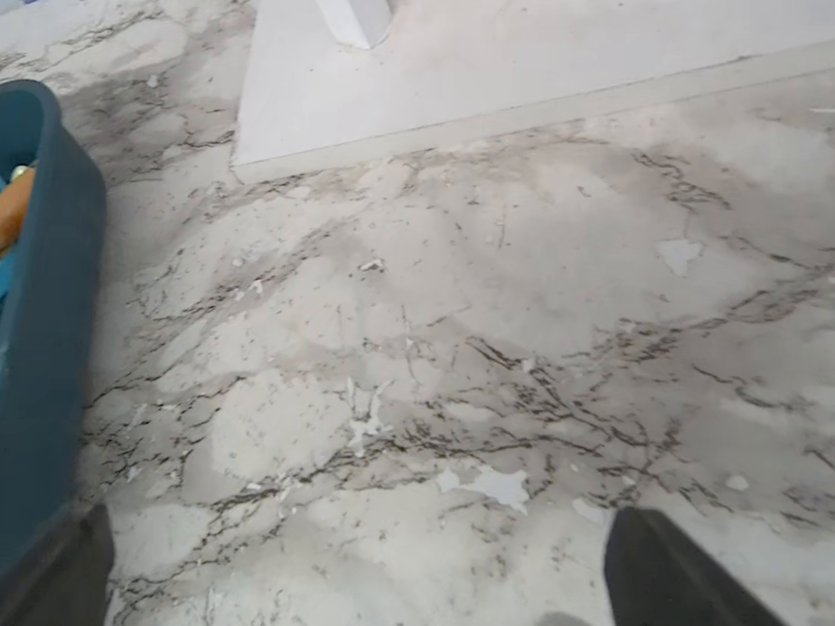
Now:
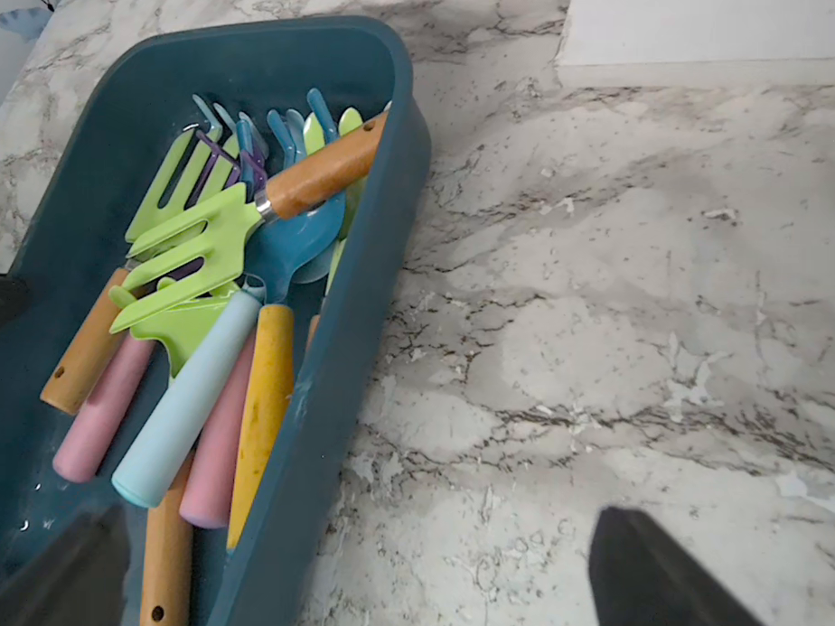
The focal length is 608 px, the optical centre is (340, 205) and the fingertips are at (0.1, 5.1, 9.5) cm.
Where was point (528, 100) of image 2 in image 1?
[217, 201]
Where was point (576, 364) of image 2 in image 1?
[277, 432]
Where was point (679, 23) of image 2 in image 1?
[320, 116]
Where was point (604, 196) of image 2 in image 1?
[285, 272]
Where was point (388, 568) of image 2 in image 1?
out of view
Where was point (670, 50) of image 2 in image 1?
[318, 137]
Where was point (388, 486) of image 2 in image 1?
out of view
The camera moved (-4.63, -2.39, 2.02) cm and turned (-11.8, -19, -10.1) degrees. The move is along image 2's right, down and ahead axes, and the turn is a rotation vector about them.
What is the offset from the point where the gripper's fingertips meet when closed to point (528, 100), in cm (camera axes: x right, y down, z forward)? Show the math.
Match in image 1: (217, 201)
Lens distortion: small
With the camera's turn undone = (217, 201) rotated by (11.8, 19, 10.1) degrees = (434, 70)
Disparity in x = 434 - 528 = -94 px
Pixels from centre = 434 - 340 = 94 px
Depth = (focal length · move right - pixels from centre · move ahead) / disparity = (608 · (-4.63) - 94 · 2.02) / (-94) = (-2815.04 - 189.88) / (-94) = -3004.92 / (-94) = 32.0 cm
Right of the camera ≈ 9.9 cm
Down from the camera ≈ -5.1 cm
From the fingertips = (right, down, depth) - fingertips = (9.9, -5.1, 32.0) - (0.1, 5.1, 9.5) = (9.8, -10.2, 22.5) cm
If I closed now, would that point be between the fingertips? no
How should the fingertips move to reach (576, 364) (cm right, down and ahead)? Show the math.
Match in image 1: (277, 432)
Lens distortion: small
With the camera's turn undone = (277, 432) rotated by (11.8, 19, 10.1) degrees = (452, 303)
Disparity in x = 452 - 576 = -124 px
Pixels from centre = 452 - 340 = 112 px
Depth = (focal length · move right - pixels from centre · move ahead) / disparity = (608 · (-4.63) - 112 · 2.02) / (-124) = (-2815.04 - 226.24) / (-124) = -3041.28 / (-124) = 24.5 cm
Right of the camera ≈ 9.6 cm
Down from the camera ≈ 6.0 cm
From the fingertips = (right, down, depth) - fingertips = (9.6, 6.0, 24.5) - (0.1, 5.1, 9.5) = (9.5, 0.9, 15.0) cm
If I closed now, would that point be between the fingertips? no
